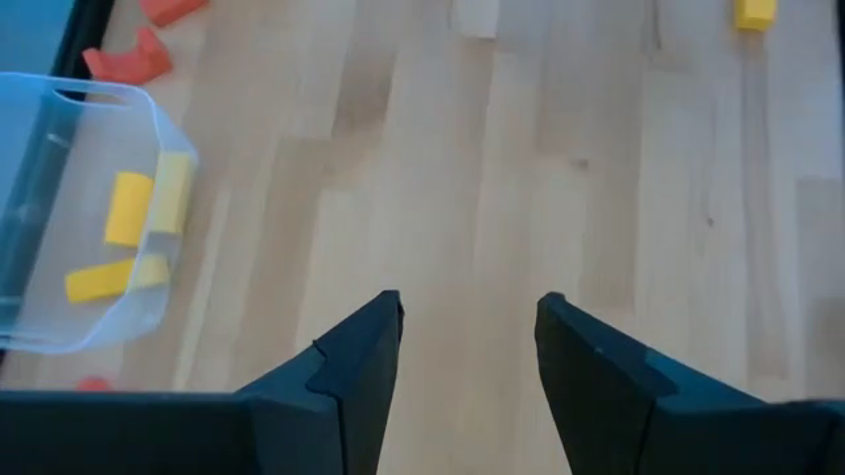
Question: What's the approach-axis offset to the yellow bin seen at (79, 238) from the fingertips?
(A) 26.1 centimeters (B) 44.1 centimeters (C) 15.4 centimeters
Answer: (A) 26.1 centimeters

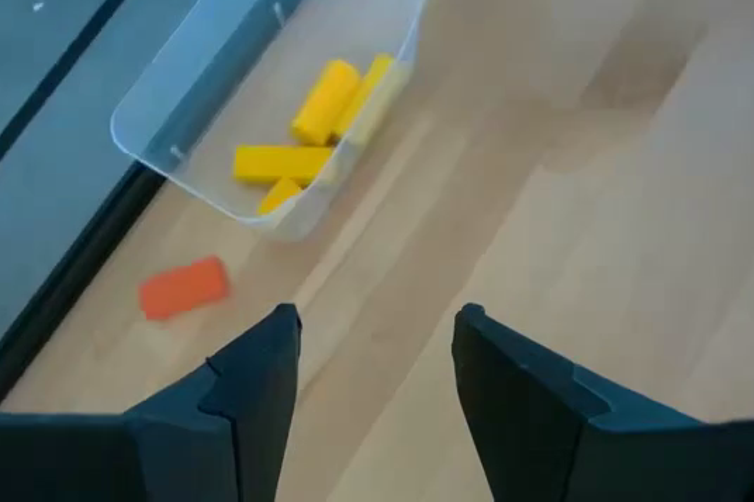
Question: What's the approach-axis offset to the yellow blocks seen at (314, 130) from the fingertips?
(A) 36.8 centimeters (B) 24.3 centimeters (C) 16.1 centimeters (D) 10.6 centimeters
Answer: (B) 24.3 centimeters

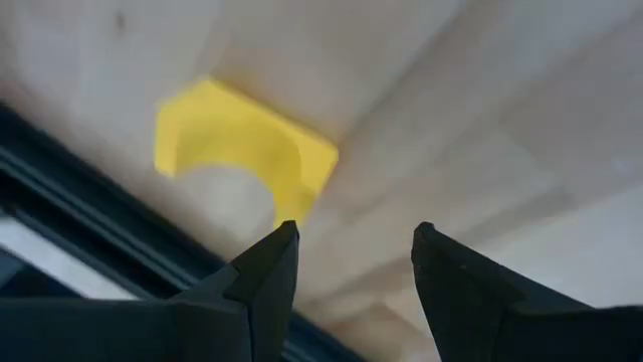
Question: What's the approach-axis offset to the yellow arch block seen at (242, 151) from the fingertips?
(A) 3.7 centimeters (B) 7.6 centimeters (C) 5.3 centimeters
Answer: (A) 3.7 centimeters

